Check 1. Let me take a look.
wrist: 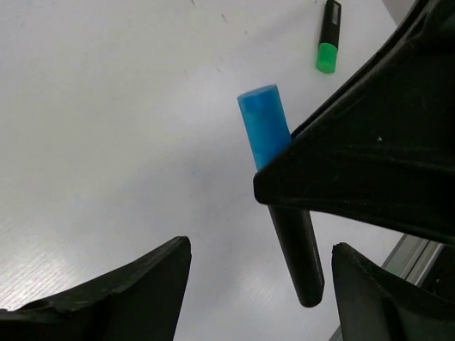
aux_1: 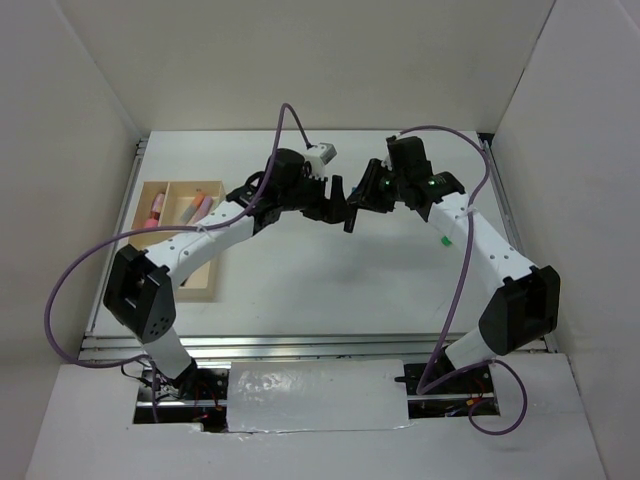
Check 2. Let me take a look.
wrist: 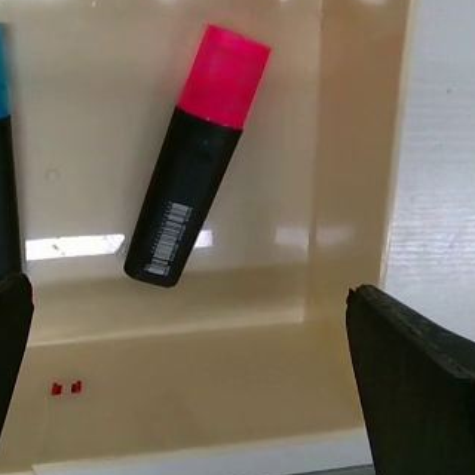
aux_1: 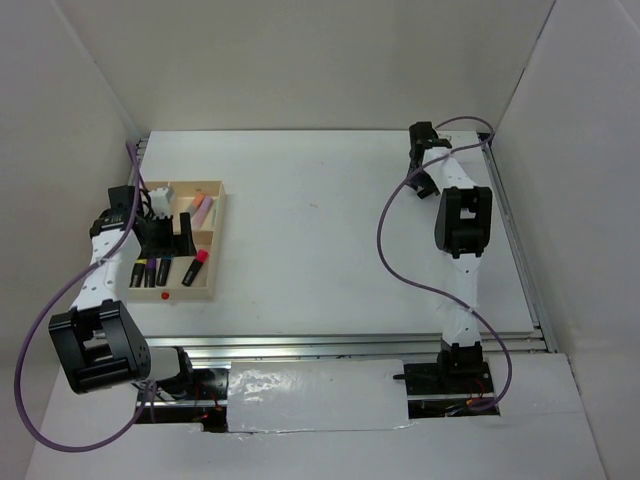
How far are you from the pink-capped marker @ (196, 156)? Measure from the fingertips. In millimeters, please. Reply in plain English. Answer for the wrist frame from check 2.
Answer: The pink-capped marker @ (196, 156) is 83mm away.
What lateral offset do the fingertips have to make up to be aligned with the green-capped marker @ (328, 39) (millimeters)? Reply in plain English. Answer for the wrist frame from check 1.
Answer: It's 76mm right.
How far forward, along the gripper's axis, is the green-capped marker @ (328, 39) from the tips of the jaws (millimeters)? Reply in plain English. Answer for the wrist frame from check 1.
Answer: About 368mm.
